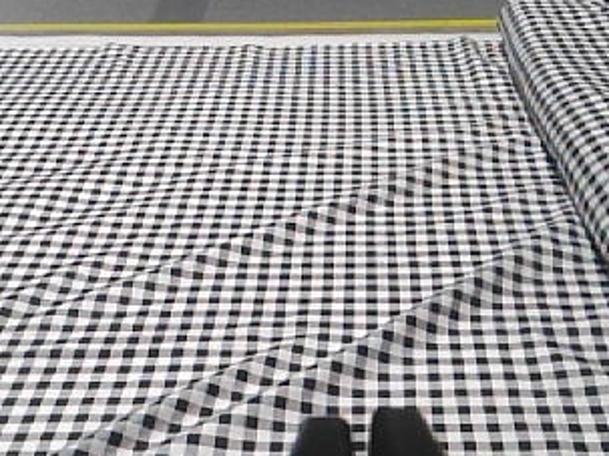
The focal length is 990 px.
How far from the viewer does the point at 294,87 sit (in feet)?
4.087

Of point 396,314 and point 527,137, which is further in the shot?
point 527,137

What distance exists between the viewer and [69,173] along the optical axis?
3.506ft

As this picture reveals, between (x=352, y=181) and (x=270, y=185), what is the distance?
0.085 meters

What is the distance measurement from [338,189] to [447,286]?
0.196 m

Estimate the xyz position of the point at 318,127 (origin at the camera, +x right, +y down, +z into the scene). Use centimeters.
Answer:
(1.6, -11.5, 113.6)

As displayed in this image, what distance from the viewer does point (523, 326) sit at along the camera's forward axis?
2.665ft

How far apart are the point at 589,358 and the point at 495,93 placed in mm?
503

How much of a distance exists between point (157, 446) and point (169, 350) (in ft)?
0.369

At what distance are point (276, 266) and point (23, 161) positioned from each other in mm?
358

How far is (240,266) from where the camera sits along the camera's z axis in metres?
0.900

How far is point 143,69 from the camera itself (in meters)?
1.328

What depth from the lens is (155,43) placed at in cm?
140.9

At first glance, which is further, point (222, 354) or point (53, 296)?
point (53, 296)

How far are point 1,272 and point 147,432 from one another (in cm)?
27.7

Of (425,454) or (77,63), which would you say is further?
(77,63)

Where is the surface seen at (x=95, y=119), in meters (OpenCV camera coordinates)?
(-0.245, -0.127, 1.187)

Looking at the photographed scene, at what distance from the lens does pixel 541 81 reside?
108.1cm

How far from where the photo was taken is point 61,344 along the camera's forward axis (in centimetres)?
82.6

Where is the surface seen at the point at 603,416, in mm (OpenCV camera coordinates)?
(219, 139, 715)

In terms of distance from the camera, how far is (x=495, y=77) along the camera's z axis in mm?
1248

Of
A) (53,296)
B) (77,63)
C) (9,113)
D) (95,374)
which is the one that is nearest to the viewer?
(95,374)

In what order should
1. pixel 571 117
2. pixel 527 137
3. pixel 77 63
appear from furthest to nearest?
pixel 77 63 > pixel 527 137 > pixel 571 117
